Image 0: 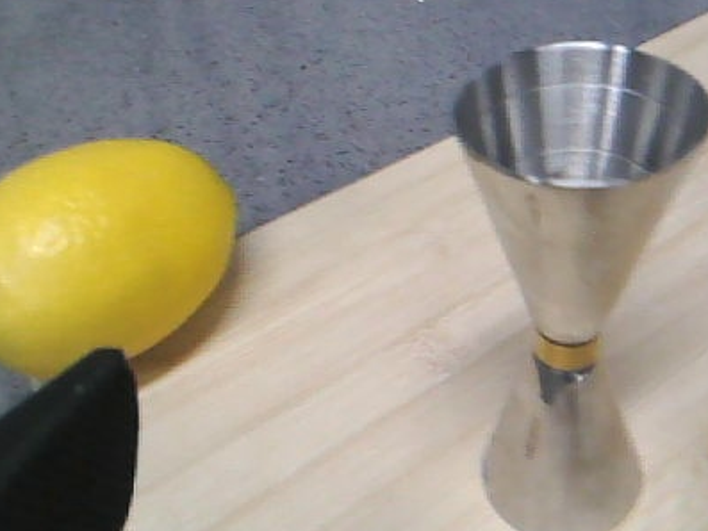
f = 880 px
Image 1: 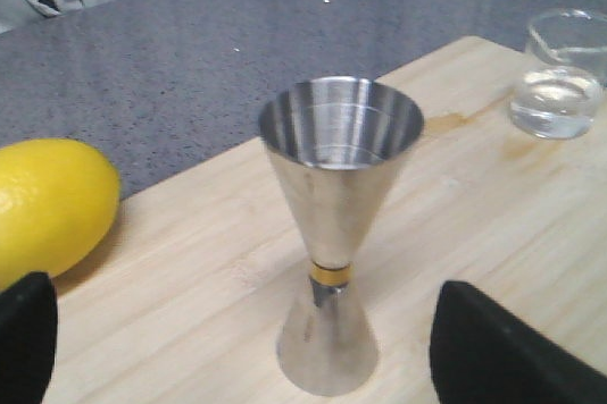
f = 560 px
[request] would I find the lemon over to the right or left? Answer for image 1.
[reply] Left
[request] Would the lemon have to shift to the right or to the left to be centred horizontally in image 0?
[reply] Right
